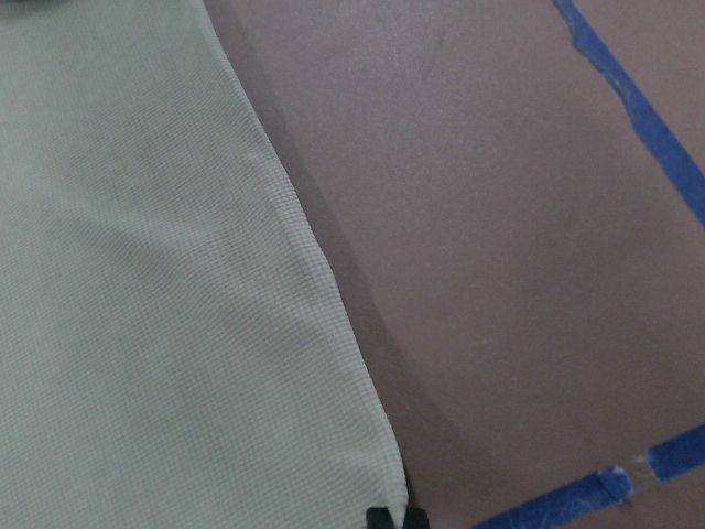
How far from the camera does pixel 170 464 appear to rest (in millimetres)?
190

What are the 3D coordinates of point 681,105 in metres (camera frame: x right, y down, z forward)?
(0.117, -0.056, 0.181)

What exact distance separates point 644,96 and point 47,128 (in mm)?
264

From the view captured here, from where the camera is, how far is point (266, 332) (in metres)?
0.192

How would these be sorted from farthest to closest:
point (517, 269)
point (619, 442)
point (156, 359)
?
point (156, 359), point (517, 269), point (619, 442)

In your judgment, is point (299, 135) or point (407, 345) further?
point (299, 135)

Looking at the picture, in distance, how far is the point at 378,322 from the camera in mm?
187

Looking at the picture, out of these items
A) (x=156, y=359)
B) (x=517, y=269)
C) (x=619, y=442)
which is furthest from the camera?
(x=156, y=359)

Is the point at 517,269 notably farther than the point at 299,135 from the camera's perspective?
No

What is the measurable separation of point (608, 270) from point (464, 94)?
0.285 ft

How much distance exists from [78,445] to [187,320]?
0.066m

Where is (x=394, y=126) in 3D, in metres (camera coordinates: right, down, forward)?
(0.017, -0.055, 0.206)

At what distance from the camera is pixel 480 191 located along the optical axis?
0.191 meters

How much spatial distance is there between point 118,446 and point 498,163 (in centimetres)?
18.2

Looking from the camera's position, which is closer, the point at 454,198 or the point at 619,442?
the point at 619,442

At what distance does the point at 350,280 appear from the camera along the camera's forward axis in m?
0.194

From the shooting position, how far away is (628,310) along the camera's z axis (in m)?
0.168

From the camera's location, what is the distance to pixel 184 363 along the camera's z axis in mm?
199

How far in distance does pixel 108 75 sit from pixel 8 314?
12.2 centimetres

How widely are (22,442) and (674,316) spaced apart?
0.820 ft

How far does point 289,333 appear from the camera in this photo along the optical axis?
0.621ft

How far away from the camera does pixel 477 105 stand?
20.0cm

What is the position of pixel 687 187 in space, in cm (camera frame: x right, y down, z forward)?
(11.4, -2.6, 17.3)
